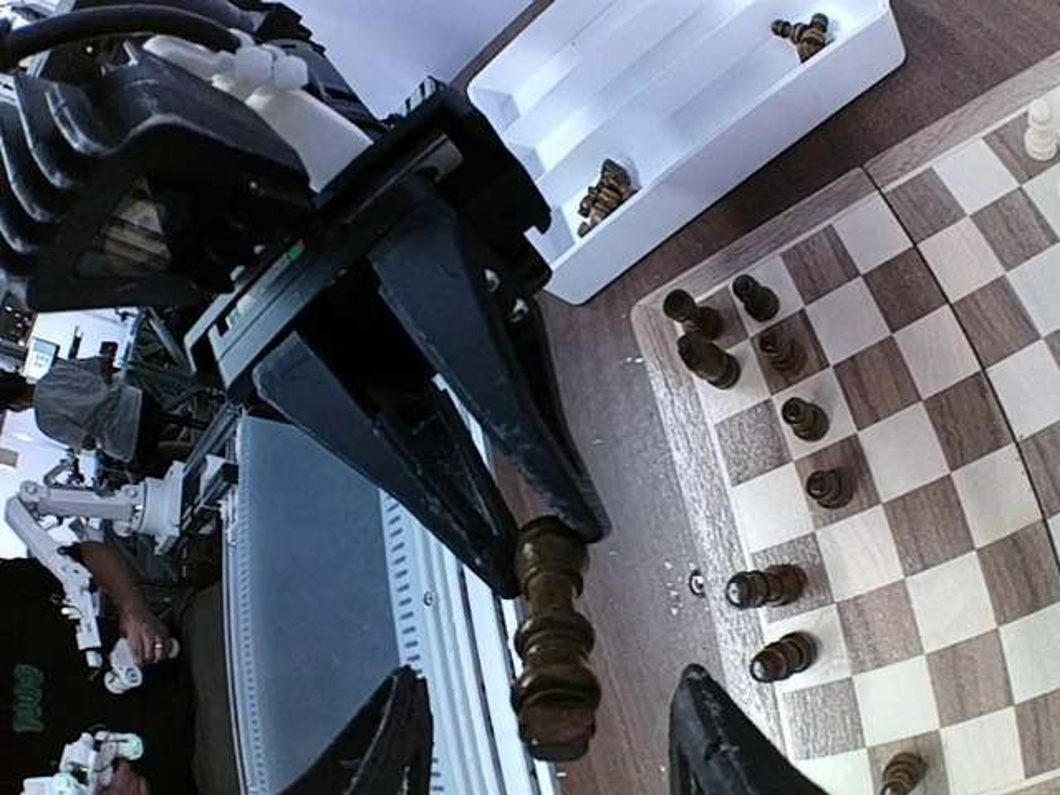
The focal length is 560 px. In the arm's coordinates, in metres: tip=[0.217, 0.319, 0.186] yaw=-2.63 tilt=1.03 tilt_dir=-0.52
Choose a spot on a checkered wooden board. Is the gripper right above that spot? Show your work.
Checkered wooden board: pixel (929, 605)
Spot straight below the gripper: (547, 694)
Offset right in the picture ≈ 0.058 m
Offset up in the picture ≈ 0.005 m
Picture right, in the arm's axes = (cos(yaw), sin(yaw)) = (cos(-2.63), sin(-2.63)) = (-0.872, -0.490)
Picture up, in the arm's axes = (-sin(yaw), cos(yaw)) = (0.490, -0.872)
Move = offset right × picture right + offset up × picture up = 0.058 × (-0.872, -0.490) + 0.005 × (0.490, -0.872) = (-0.048, -0.033) m
New position = tip + move = (0.217, 0.319) + (-0.048, -0.033) = (0.169, 0.286) m
Length of the move = √((-0.048)² + (-0.033)²) = 0.058 m
Lined up (within 0.02 m)? 0.058 ≥ 0.02, so no
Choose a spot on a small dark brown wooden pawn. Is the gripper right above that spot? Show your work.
Small dark brown wooden pawn: pixel (683, 310)
Spot straight below the gripper: (547, 694)
Offset right in the picture ≈ -0.017 m (measured in the arm's xy plane; from this camera angle, the point appears right of the landing spot)
Offset up in the picture ≈ 0.140 m
Picture right, in the arm's axes = (cos(yaw), sin(yaw)) = (cos(-2.63), sin(-2.63)) = (-0.872, -0.490)
Picture up, in the arm's axes = (-sin(yaw), cos(yaw)) = (0.490, -0.872)
Move = offset right × picture right + offset up × picture up = -0.017 × (-0.872, -0.490) + 0.140 × (0.490, -0.872) = (0.083, -0.114) m
New position = tip + move = (0.217, 0.319) + (0.083, -0.114) = (0.300, 0.205) m
Length of the move = √(0.083² + (-0.114)²) = 0.141 m
Lined up (within 0.02 m)? 0.141 ≥ 0.02, so no
